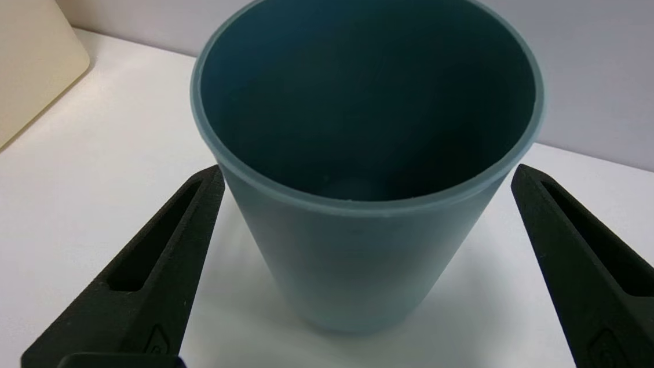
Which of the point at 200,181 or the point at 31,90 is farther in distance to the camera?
the point at 31,90

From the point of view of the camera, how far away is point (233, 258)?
0.180m

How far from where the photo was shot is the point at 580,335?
8.0 cm

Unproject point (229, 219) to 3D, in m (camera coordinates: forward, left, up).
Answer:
(0.192, 0.049, -0.018)

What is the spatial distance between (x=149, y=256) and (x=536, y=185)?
0.101m

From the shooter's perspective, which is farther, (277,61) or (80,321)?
(277,61)

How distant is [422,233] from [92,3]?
0.913 feet

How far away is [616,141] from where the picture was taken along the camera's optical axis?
0.625 feet

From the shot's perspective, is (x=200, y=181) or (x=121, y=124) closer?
(x=200, y=181)

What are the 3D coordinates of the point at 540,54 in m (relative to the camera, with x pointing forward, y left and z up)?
(0.168, -0.096, 0.058)

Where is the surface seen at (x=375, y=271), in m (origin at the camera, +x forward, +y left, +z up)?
(0.093, -0.012, -0.022)

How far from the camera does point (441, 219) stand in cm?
7.5

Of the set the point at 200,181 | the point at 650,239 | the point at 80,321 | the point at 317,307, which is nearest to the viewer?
the point at 80,321

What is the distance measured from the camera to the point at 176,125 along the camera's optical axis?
0.745 ft

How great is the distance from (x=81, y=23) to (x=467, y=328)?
0.319 metres

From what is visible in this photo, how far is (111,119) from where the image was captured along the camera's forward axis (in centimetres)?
23.2

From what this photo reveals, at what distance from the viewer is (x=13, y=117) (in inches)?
8.72

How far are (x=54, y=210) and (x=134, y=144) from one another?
53 millimetres

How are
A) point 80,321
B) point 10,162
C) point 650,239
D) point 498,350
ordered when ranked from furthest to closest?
1. point 10,162
2. point 650,239
3. point 498,350
4. point 80,321

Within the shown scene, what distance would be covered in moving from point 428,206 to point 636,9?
14.2cm

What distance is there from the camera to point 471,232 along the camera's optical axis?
185mm

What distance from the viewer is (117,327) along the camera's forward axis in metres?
0.065

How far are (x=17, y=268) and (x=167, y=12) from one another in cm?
16.3
